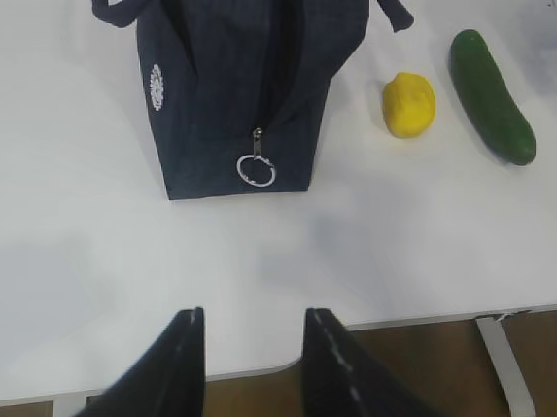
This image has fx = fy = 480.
### Tell me how wide the lemon is. [millimetres] A rough figure will do. Number only.
47

### If you measured from the camera, would the cucumber or the lunch bag be closer?
lunch bag

